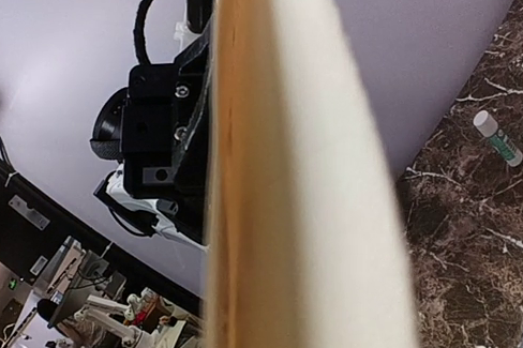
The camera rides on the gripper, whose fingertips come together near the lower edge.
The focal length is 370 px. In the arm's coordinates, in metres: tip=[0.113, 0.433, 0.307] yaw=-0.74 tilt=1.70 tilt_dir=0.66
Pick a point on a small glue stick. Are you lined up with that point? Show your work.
Small glue stick: pixel (484, 122)
Going straight down, the gripper lands: below the picture
Error right in the picture ≈ 0.196 m
Error up in the picture ≈ 0.285 m
Picture right, in the arm's axes = (cos(yaw), sin(yaw)) = (cos(-0.74), sin(-0.74)) = (0.738, -0.674)
Picture up, in the arm's axes = (-sin(yaw), cos(yaw)) = (0.674, 0.738)
Move = error right × picture right + error up × picture up = 0.196 × (0.738, -0.674) + 0.285 × (0.674, 0.738) = (0.337, 0.078) m
Goal = tip + move = (0.113, 0.433) + (0.337, 0.078) = (0.450, 0.511) m
Distance to move = √(0.337² + 0.078²) = 0.346 m
Lined up (within 0.02 m)? 0.346 ≥ 0.02, so no
